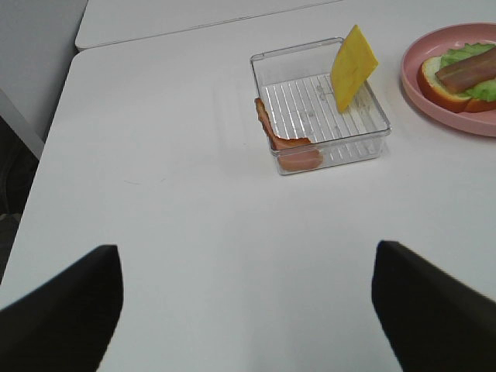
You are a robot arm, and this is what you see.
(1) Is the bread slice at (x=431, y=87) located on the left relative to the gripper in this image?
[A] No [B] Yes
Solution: A
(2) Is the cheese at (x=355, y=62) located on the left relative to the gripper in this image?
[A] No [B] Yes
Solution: A
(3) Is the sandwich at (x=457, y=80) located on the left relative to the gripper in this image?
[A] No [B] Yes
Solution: A
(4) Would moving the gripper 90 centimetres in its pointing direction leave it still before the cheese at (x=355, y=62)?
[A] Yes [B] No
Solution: B
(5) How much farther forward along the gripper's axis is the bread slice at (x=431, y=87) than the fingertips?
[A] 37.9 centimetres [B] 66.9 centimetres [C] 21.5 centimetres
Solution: A
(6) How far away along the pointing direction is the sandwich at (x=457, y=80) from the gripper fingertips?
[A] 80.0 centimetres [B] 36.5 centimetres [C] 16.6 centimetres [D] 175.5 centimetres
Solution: B
